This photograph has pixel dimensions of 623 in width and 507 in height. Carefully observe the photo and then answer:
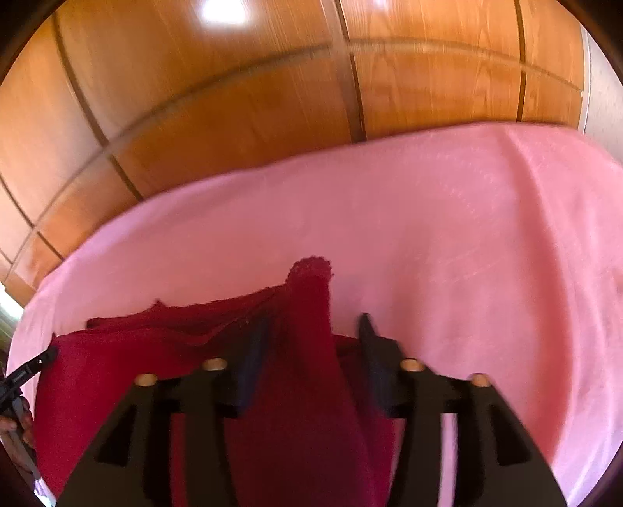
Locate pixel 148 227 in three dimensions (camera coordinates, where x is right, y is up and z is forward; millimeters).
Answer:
(-238, 48, 289)

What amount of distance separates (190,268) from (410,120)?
35.9 cm

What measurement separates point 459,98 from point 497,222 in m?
0.264

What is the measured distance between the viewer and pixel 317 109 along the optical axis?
0.926ft

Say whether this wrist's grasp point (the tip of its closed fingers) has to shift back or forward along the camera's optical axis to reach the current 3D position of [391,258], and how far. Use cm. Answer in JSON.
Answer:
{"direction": "forward", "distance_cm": 2.9}

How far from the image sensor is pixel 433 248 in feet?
0.506

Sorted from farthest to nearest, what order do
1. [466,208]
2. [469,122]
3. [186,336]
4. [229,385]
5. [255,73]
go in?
[469,122], [255,73], [466,208], [186,336], [229,385]

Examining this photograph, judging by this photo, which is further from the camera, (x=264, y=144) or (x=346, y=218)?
(x=264, y=144)

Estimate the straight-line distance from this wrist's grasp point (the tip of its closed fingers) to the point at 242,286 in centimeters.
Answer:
7.3

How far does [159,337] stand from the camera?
0.142 m

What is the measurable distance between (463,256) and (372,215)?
81mm

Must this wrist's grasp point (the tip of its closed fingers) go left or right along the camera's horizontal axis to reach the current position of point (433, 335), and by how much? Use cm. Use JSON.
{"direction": "right", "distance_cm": 6.8}

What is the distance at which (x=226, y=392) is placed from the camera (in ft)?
0.225

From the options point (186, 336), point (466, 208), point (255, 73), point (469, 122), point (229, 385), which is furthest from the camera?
point (469, 122)

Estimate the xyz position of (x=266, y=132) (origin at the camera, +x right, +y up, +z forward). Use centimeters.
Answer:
(-6.4, 18.1, 29.9)

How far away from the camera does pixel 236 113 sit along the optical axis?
0.888 feet

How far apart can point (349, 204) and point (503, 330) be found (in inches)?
6.24

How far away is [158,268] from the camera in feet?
0.725

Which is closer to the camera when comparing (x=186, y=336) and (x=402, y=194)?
(x=186, y=336)

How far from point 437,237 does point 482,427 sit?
14.0 cm

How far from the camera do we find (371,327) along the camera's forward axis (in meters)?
0.106

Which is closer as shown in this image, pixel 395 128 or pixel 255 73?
pixel 255 73

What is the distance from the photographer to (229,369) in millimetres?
74

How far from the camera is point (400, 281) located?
0.479ft

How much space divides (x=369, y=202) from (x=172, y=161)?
0.992 feet

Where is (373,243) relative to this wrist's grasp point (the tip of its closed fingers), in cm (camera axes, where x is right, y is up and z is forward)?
(4.4, 5.0, 4.2)

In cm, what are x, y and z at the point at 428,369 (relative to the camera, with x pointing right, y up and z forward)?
(4.3, -3.9, 7.4)
